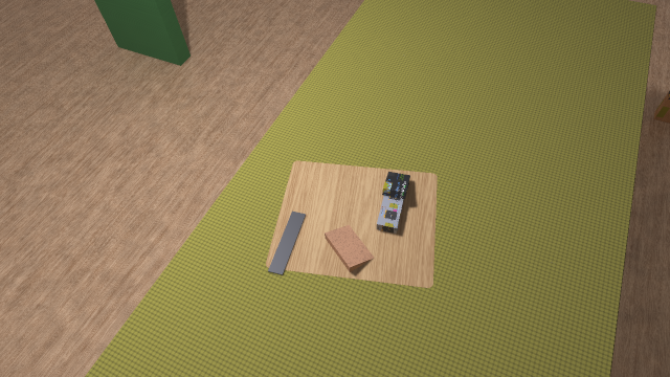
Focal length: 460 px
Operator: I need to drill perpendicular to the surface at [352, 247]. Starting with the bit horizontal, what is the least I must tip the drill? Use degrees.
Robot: 70
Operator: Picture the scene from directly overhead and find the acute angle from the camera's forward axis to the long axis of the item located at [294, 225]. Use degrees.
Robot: 20
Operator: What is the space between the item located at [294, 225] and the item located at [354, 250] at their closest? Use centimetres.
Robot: 6
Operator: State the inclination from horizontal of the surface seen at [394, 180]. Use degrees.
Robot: 20
